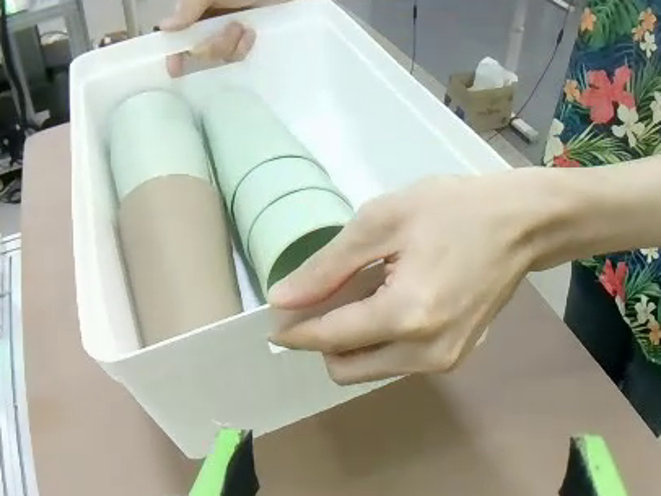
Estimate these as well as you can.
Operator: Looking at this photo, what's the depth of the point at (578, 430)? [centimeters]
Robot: Approximately 53.7 centimeters.
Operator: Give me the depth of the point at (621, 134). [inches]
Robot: 22.1 inches from the camera.
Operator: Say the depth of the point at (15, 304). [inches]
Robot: Somewhere near 34.1 inches.
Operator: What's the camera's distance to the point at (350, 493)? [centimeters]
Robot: Roughly 50.4 centimeters.
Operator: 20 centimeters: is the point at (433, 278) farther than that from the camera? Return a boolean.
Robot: true
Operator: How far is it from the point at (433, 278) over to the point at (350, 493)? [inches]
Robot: About 12.8 inches.
